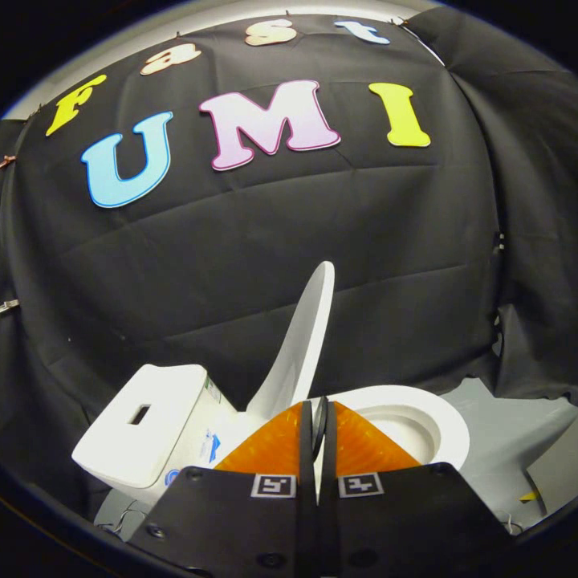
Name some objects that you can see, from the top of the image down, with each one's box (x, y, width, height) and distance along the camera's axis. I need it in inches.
1. pink letter M: [199, 80, 141, 91]; 21.9 in
2. white toilet: [72, 262, 398, 249]; 12.7 in

